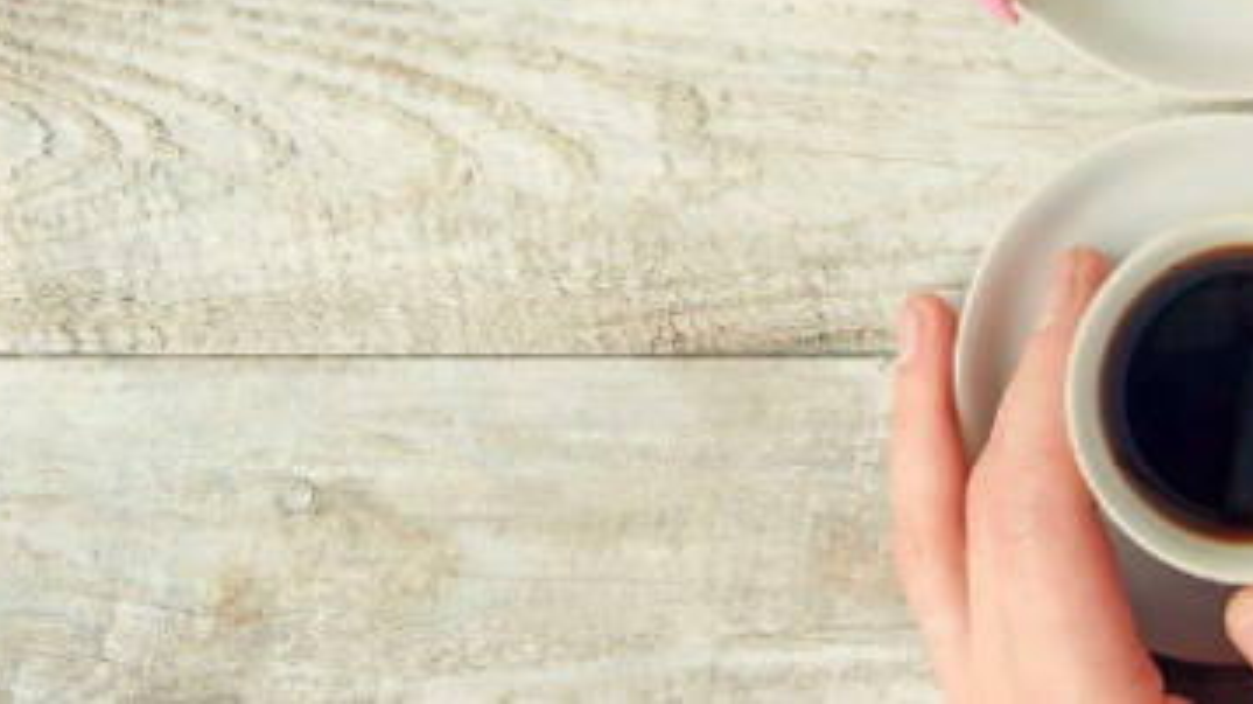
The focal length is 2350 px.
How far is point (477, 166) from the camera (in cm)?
57.8
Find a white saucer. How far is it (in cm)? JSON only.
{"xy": [1139, 215], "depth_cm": 53.5}
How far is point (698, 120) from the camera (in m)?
0.573
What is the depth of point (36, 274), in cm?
59.1
